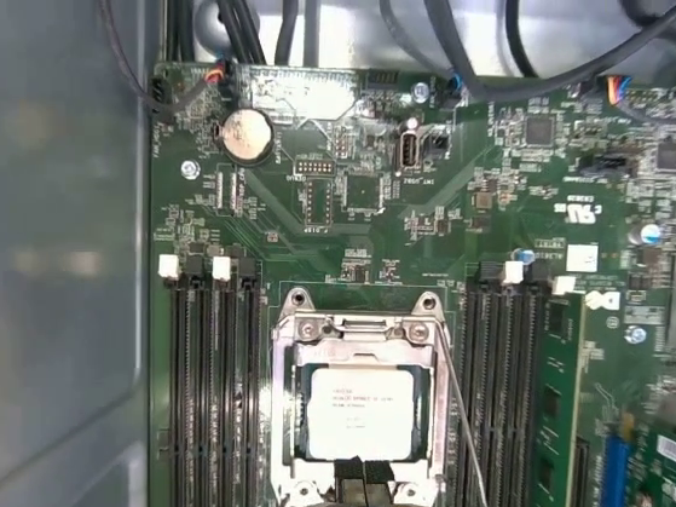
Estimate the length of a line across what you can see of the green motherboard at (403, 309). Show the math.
True span ≈ 22.9 cm
Edges: (151, 309), (669, 309)
Apparent span = 669 - 151 = 518 px
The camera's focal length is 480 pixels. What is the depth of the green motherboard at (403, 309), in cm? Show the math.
Distance from the camera = focal length · true span / apparent span = 480 · 22.9 / 518 = 21.2 cm
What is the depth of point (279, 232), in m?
0.205
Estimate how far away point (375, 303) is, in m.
0.208
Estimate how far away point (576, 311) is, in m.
0.181
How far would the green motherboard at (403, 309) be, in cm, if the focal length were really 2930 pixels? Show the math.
Distance from the camera = focal length · true span / apparent span = 2930 · 22.9 / 518 = 129.5 cm
